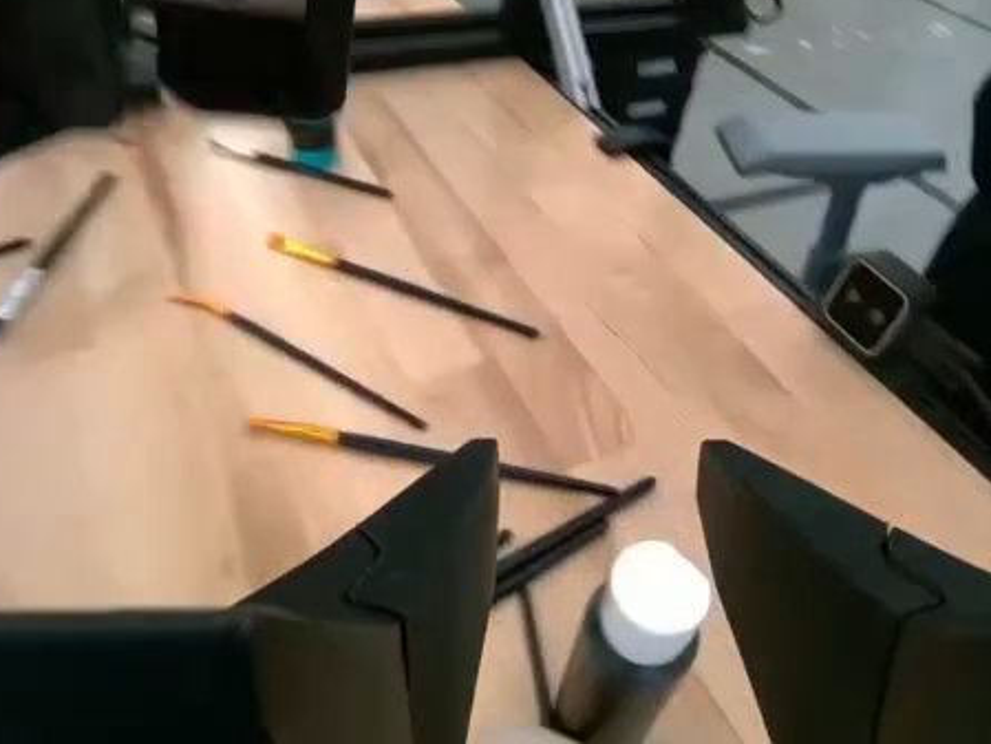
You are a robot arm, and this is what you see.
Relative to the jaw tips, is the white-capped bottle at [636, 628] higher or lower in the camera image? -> Lower
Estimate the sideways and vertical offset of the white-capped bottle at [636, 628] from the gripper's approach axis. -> Right 1.5 cm and down 7.4 cm
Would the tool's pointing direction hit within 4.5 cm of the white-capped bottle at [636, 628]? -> No
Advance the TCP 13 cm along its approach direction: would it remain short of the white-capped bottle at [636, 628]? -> No
